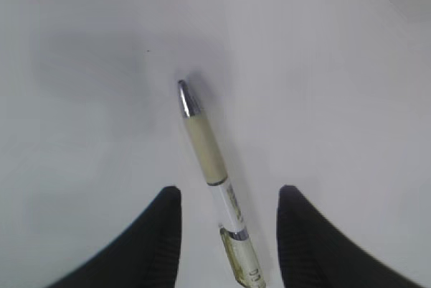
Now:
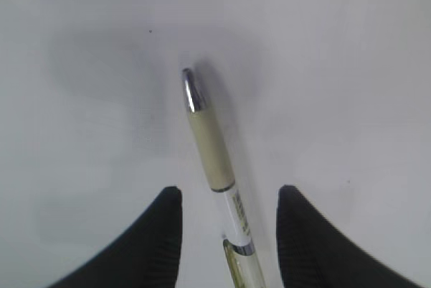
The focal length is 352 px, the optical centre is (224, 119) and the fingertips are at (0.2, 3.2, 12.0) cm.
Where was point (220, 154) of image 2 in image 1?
[213, 152]
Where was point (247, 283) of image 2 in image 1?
[243, 265]
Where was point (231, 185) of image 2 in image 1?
[225, 179]
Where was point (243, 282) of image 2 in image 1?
[239, 265]
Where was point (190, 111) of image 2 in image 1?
[185, 116]
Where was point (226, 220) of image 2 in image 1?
[221, 210]
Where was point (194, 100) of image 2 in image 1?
[189, 106]
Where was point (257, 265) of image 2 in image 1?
[251, 248]
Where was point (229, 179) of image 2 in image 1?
[223, 174]
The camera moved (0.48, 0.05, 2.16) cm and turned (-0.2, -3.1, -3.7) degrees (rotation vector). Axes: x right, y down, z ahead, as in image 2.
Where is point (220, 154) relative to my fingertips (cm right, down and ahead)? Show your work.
Match in image 1: (213, 152)
Lens distortion: small
Corrected for the turn = (213, 152) rotated by (0.2, 3.1, 3.7) degrees = (230, 151)
Parallax in x = 230 − 220 = 10 px
Pixels from centre = 230 − 224 = 6 px
Depth = (focal length × move right − pixels from centre × move ahead) ÷ parallax = (352 × 0.48 − 6 × 2.16) ÷ 10 = (168.96 − 12.96) ÷ 10 = 156 ÷ 10 = 15.6 cm
Right of the camera = (x − centre x) × depth ÷ focal length = (220 − 224) × 15.6 ÷ 352 = -0.2 cm
Down from the camera = (y − centre y) × depth ÷ focal length = (154 − 119) × 15.6 ÷ 352 = 1.6 cm
From the fingertips = (right, down, depth) − fingertips = (-0.2, 1.6, 15.6) − (0.2, 3.2, 12.0) = (-0.4, -1.6, 3.6) cm
Between the fingers? no
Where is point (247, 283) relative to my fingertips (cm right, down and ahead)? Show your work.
Match in image 1: (243, 265)
Lens distortion: small
Corrected for the turn = (243, 265) rotated by (0.2, 3.1, 3.7) degrees = (253, 266)
Parallax in y = 266 − 283 = -17 px
Pixels from centre = 266 − 119 = 147 px
Depth = (focal length × move down − pixels from centre × move ahead) ÷ parallax = (352 × 0.05 − 147 × 2.16) ÷ (-17) = (17.6 − 317.52) ÷ (-17) = -299.92 ÷ (-17) = 17.6 cm
Right of the camera = (x − centre x) × depth ÷ focal length = (247 − 224) × 17.6 ÷ 352 = 1.2 cm
Down from the camera = (y − centre y) × depth ÷ focal length = (283 − 119) × 17.6 ÷ 352 = 8.2 cm
From the fingertips = (right, down, depth) − fingertips = (1.2, 8.2, 17.6) − (0.2, 3.2, 12.0) = (1.0, 5.0, 5.6) cm
Between the fingers? no
